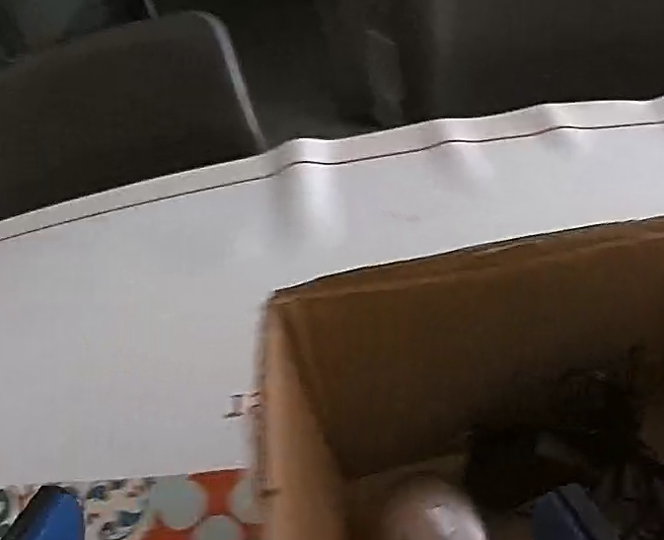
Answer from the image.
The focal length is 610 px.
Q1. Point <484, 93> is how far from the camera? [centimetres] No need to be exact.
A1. Maybe 67cm.

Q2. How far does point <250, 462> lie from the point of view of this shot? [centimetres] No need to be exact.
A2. I'd say 34cm.

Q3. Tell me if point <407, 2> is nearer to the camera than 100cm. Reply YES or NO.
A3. YES

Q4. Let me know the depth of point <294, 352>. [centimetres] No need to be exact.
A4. Close to 23cm.

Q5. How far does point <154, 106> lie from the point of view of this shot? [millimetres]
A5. Its depth is about 565mm.

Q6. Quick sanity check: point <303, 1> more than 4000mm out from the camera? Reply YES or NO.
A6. NO

